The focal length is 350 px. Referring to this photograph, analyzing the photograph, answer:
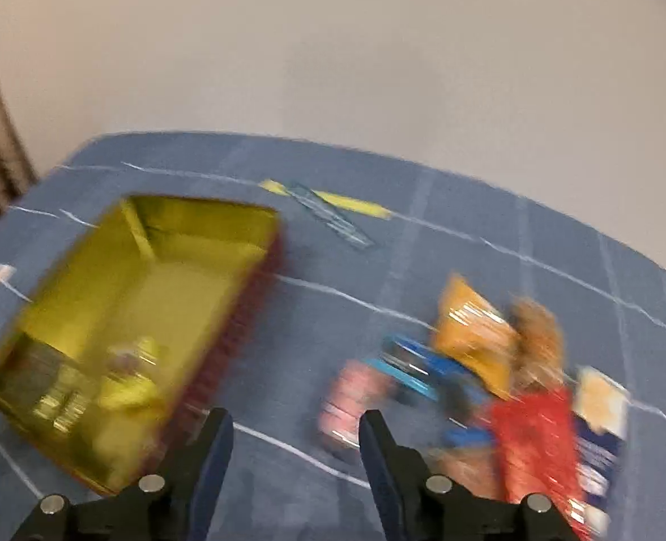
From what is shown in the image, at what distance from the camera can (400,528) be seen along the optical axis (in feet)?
0.196

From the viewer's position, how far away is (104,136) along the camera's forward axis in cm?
56.2

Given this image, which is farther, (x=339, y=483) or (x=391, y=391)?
(x=391, y=391)

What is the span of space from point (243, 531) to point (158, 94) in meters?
0.607

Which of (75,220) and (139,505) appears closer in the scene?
(139,505)

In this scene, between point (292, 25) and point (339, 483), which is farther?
point (292, 25)

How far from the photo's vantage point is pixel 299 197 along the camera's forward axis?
369 mm

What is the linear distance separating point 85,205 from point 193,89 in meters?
0.240

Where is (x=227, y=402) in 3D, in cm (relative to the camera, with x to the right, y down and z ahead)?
(-6.8, 8.5, 20.6)

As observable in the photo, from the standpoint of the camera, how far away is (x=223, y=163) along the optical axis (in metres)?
0.427

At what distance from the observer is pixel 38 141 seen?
66.2 centimetres

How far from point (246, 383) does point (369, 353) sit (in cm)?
8.7

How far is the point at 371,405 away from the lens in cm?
18.0

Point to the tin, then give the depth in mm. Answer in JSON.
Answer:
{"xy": [143, 329], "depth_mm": 244}

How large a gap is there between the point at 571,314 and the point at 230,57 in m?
0.509

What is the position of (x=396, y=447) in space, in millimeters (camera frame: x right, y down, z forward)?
(19, 48, 87)

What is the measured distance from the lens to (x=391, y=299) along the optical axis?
0.272m

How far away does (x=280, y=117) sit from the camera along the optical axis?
1.497 feet
